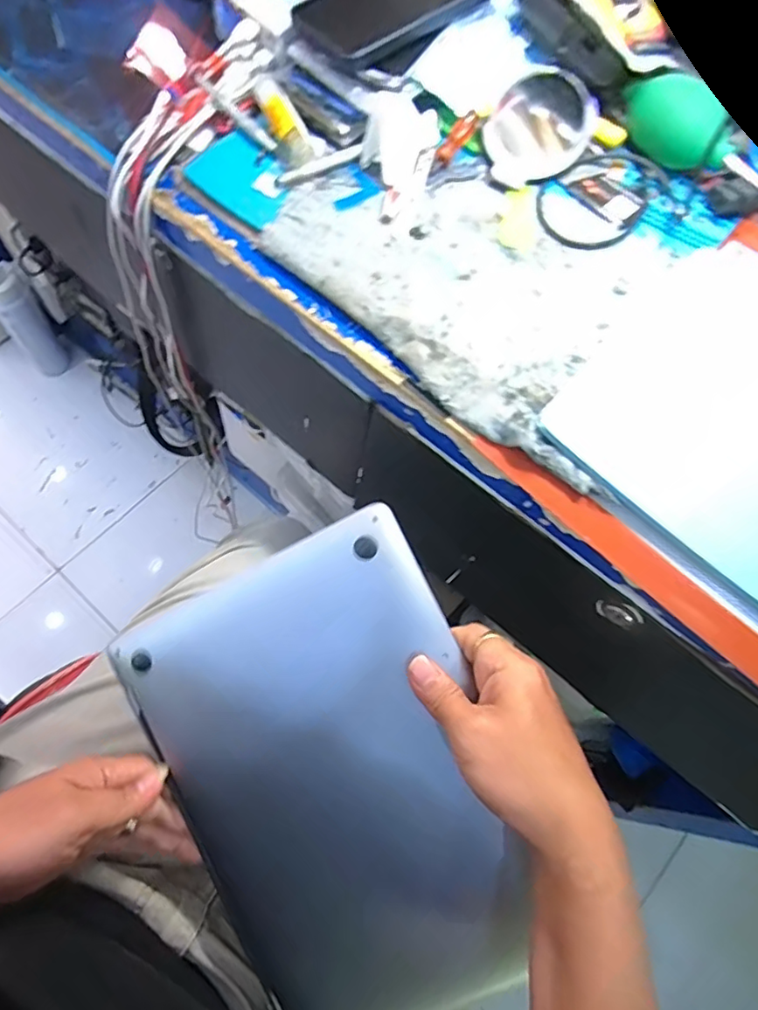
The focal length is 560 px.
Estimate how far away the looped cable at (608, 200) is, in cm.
43.0
